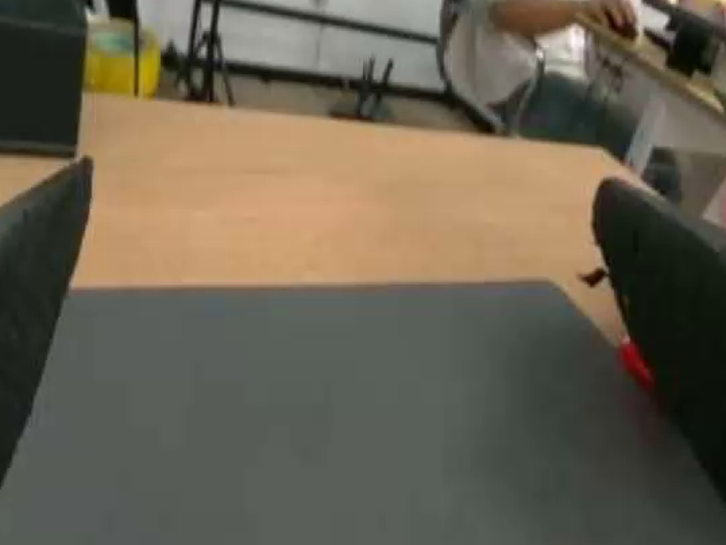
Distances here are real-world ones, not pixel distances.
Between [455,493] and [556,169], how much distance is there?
1.858 ft

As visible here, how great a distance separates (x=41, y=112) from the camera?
511 millimetres

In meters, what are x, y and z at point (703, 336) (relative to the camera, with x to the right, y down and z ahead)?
(0.048, 0.007, 0.100)

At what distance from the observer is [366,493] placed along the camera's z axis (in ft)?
1.293

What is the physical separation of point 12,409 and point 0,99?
47.7 cm

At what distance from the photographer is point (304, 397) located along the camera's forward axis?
1.416ft

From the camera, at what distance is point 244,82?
3053 millimetres

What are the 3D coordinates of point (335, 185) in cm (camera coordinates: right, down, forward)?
(-3.0, -6.7, 66.5)

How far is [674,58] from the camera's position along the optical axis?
1648mm

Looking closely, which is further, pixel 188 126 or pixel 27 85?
pixel 188 126

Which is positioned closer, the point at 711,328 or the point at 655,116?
the point at 711,328

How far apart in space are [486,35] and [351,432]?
6.127ft

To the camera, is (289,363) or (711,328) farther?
(289,363)

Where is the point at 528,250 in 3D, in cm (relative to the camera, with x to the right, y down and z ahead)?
(16.7, -1.9, 69.7)

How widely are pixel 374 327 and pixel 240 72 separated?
2718 millimetres

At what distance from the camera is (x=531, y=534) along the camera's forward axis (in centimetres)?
41.7

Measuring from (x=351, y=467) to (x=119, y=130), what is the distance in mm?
355

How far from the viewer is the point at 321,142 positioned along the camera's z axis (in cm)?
73.5

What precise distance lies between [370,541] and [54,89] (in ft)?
1.197

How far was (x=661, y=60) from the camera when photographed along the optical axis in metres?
1.681

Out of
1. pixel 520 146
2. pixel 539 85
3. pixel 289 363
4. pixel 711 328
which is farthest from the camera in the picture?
pixel 539 85

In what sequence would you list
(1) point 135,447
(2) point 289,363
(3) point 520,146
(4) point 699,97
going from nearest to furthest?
(1) point 135,447, (2) point 289,363, (3) point 520,146, (4) point 699,97

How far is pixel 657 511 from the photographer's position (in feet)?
1.548
